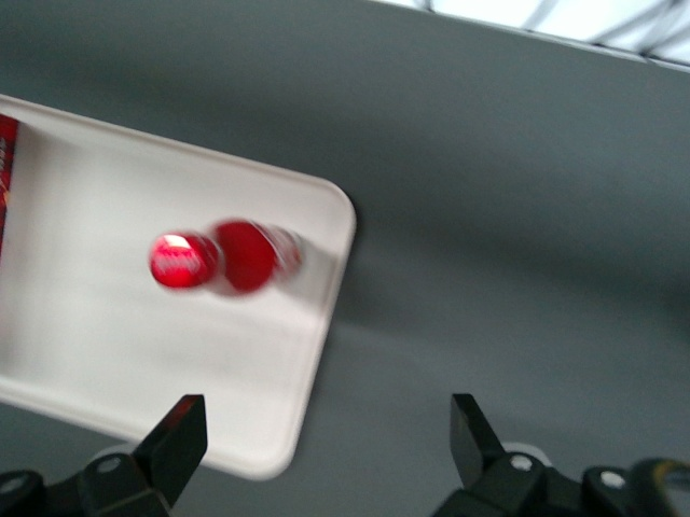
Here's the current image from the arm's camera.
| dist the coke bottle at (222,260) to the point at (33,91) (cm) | 31 |
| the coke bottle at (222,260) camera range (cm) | 22 |
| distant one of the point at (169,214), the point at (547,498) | point at (169,214) |
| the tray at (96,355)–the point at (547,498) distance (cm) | 40 |
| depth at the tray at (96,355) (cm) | 38 |
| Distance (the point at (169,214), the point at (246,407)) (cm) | 19 |
